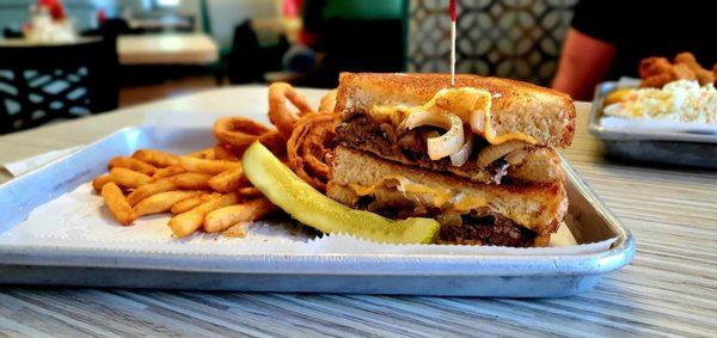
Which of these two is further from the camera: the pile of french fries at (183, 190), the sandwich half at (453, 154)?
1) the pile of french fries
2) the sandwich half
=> 1) the pile of french fries
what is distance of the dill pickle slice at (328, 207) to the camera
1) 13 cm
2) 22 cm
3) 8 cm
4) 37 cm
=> 4) 37 cm
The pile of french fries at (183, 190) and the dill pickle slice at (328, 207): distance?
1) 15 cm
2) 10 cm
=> 2) 10 cm
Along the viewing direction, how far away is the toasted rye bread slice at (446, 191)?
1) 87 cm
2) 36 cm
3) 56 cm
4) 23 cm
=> 2) 36 cm
